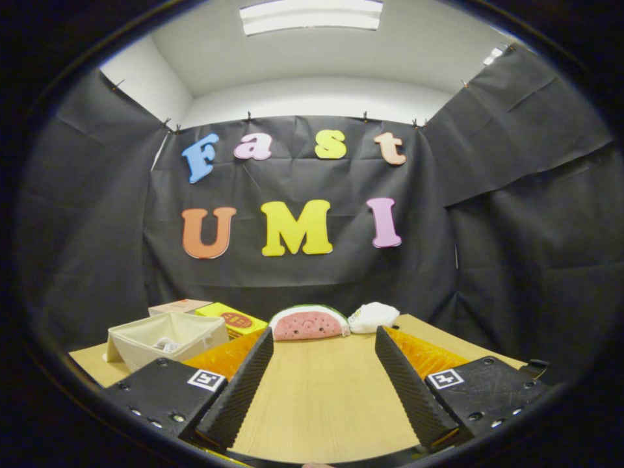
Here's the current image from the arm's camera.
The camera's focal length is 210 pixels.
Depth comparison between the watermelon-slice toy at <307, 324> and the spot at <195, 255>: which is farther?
the spot at <195, 255>
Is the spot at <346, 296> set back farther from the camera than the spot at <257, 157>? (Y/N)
N
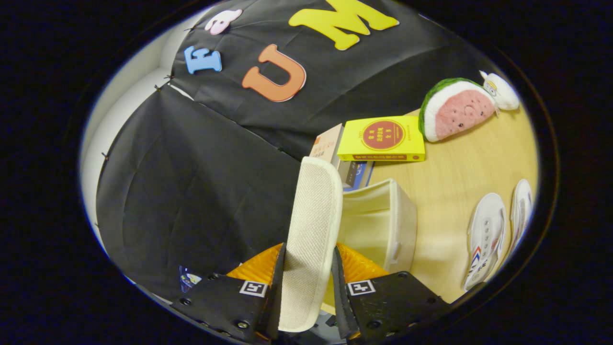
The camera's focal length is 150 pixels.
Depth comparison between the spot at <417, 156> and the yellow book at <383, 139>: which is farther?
the yellow book at <383, 139>
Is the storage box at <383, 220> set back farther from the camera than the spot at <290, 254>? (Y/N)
Y
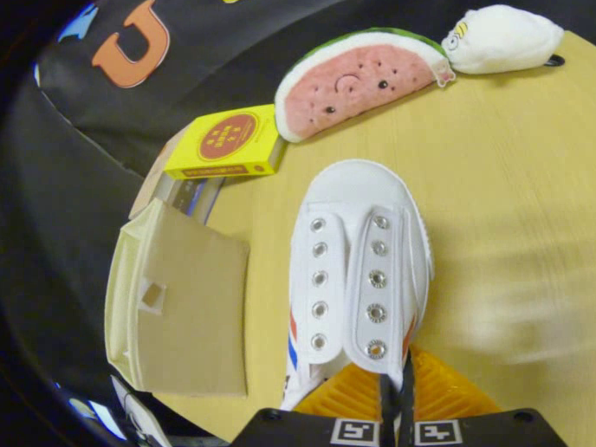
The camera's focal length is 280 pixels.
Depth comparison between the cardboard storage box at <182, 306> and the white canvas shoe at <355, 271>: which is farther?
the cardboard storage box
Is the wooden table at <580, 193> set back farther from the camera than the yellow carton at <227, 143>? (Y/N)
N
